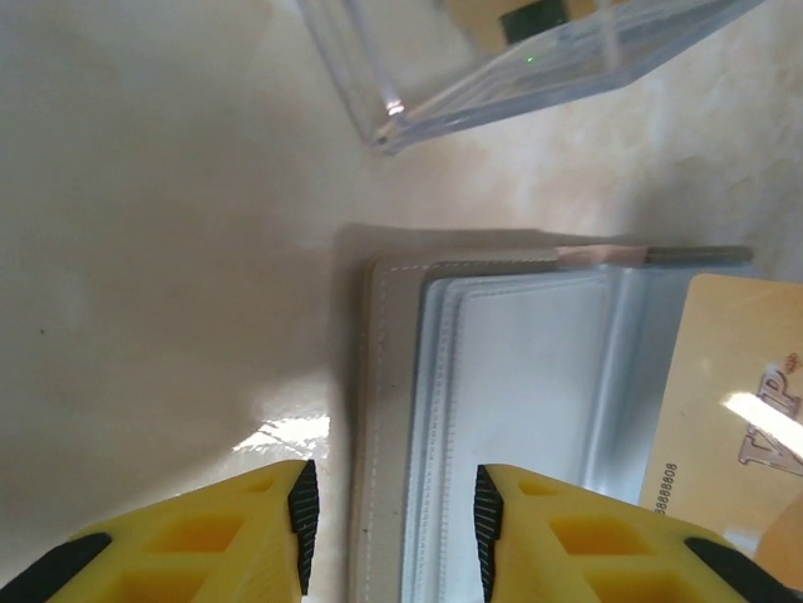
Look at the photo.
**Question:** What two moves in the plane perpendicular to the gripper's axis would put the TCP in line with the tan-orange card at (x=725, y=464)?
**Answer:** right by 9.1 centimetres, down by 2.6 centimetres

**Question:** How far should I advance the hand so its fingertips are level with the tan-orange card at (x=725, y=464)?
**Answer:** around 3.3 centimetres

